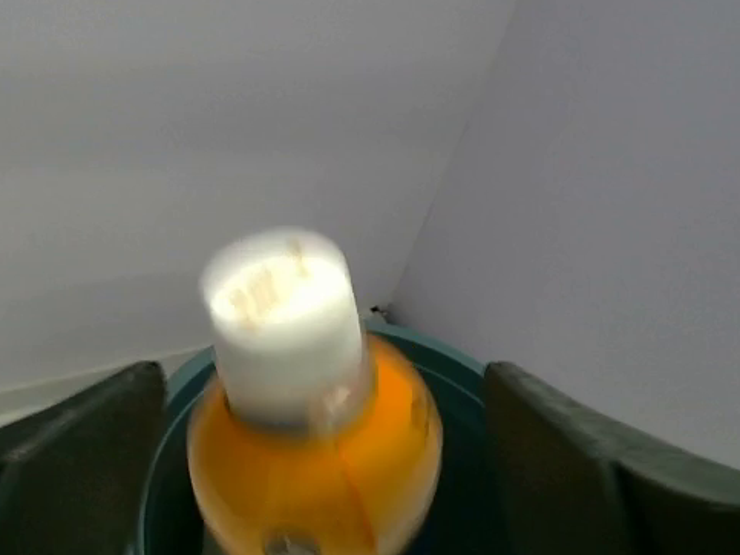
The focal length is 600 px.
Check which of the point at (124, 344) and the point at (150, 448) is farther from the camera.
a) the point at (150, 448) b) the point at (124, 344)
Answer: b
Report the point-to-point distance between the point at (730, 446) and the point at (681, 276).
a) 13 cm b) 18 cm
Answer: a
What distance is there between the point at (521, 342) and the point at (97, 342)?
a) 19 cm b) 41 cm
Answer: b
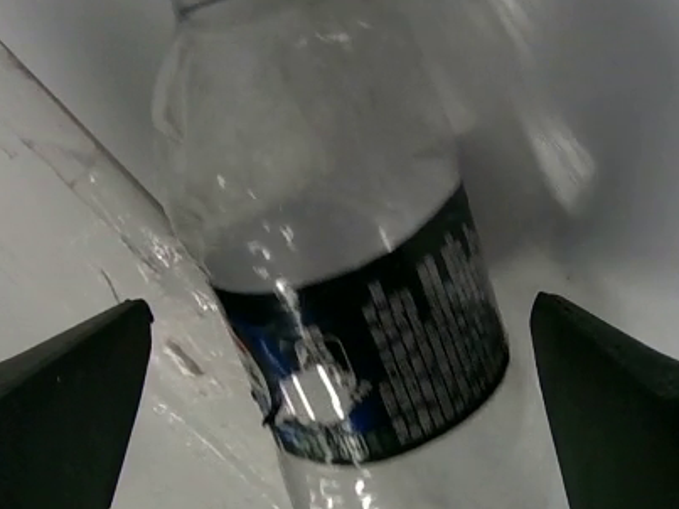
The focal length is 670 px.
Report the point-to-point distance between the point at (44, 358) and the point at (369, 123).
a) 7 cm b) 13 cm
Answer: a
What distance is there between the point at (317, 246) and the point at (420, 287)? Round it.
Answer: 2 cm
